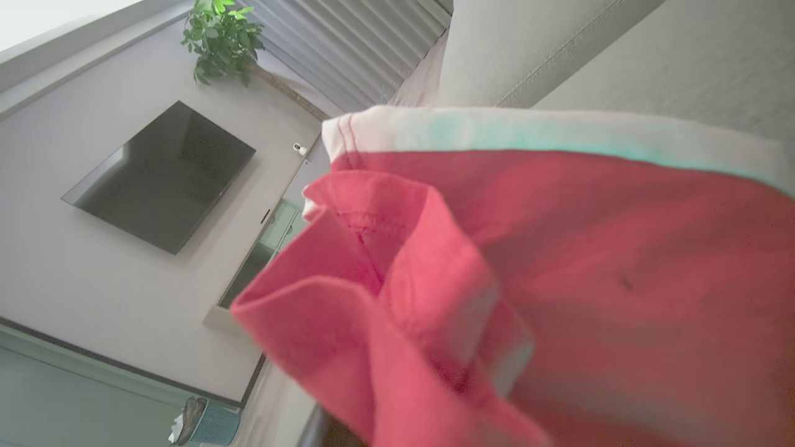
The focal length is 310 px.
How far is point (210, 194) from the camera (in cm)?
238.7
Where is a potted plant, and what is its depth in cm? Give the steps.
Position in the image: (222, 36)
Edge pixels: (182, 41), (262, 43)
Span in pixels = √((262 − 182)² + (43 − 41)²) = 80 px
Real span ≈ 70.0 cm
Depth = focal length × real span ÷ span in pixels = 310 × 70.0 ÷ 80 = 271.2 cm
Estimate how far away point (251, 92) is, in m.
3.09
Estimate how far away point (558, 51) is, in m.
0.39
